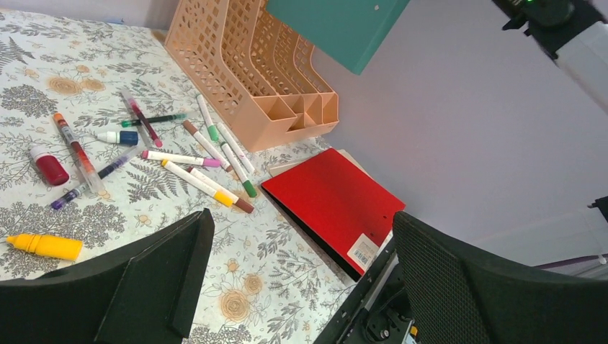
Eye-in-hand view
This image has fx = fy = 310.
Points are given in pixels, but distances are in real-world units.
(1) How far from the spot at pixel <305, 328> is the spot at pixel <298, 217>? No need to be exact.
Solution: 19 cm.
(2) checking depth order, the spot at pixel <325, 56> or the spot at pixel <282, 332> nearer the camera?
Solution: The spot at pixel <282, 332>.
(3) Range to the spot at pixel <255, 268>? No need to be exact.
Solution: 45 cm.
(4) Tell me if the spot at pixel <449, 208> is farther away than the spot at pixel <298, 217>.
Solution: Yes.
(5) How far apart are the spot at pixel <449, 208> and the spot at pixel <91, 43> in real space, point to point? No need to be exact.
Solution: 85 cm.
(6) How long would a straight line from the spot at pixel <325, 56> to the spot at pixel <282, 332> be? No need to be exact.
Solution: 69 cm.
